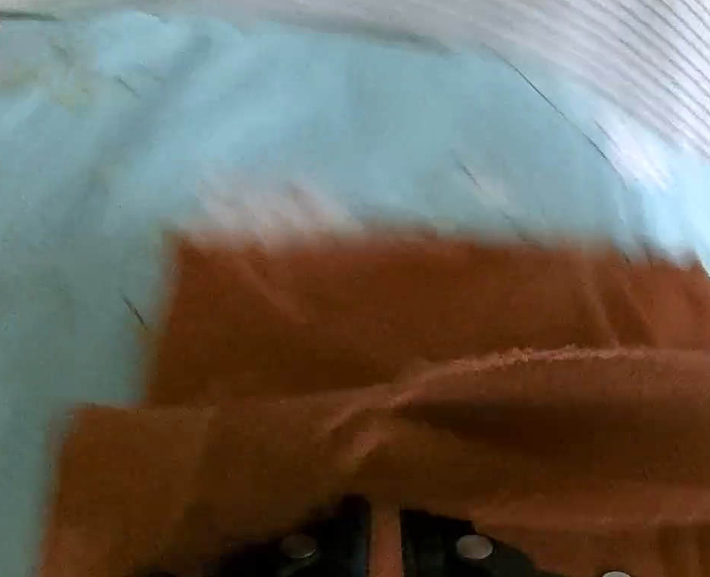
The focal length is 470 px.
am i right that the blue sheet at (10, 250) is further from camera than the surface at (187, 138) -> no
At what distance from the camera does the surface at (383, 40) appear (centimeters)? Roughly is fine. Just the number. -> 26
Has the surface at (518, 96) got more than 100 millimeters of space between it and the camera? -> yes
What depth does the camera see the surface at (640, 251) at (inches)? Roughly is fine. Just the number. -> 9
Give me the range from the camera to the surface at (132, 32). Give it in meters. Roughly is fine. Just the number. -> 0.24
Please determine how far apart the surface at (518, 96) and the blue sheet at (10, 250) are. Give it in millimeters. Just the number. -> 282
